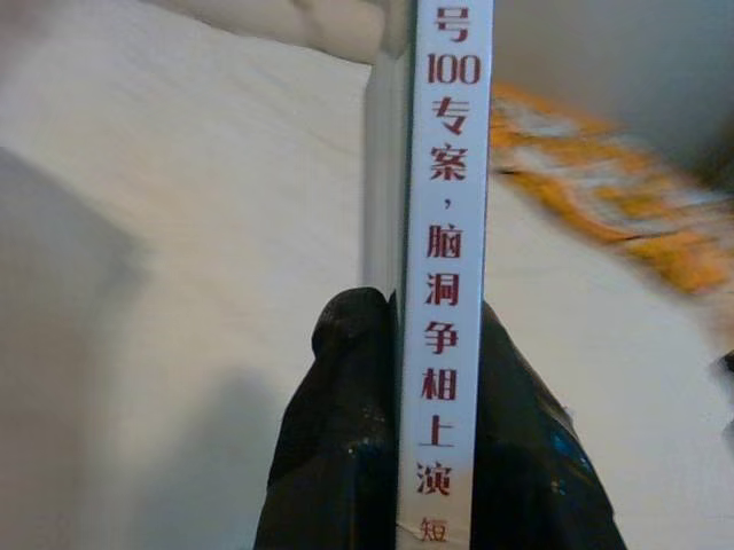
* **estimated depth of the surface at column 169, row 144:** 50.5 centimetres
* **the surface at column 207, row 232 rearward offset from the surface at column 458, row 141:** 36.1 centimetres
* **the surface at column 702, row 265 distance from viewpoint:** 73.3 centimetres
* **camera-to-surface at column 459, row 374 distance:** 6.0 centimetres
